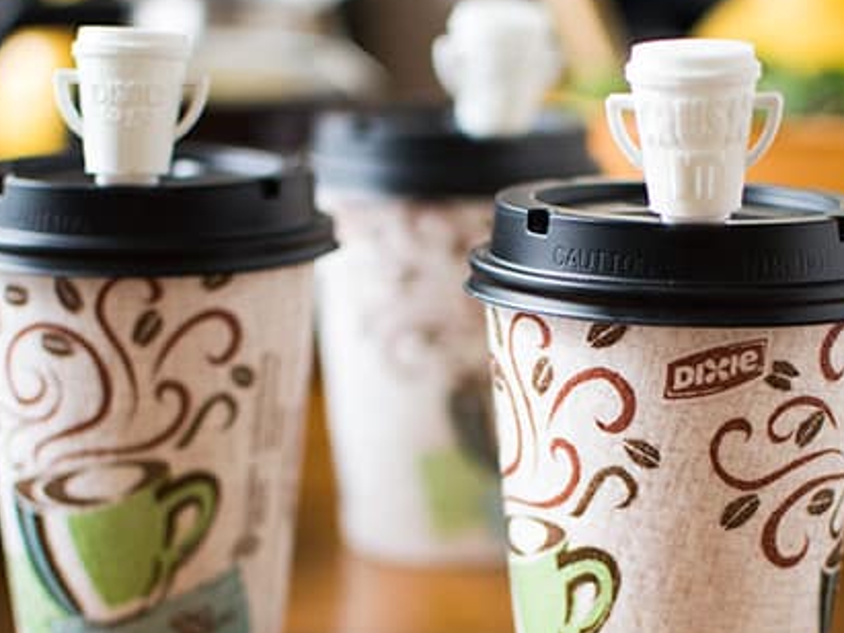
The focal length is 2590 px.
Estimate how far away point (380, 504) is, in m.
0.794
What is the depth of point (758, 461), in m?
0.585
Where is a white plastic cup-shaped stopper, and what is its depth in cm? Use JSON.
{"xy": [695, 124], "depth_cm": 57.3}
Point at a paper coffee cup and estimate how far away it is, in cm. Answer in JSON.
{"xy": [674, 483], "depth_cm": 58.6}
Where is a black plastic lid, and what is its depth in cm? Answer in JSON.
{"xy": [686, 262], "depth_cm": 56.8}
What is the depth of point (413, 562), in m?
0.790
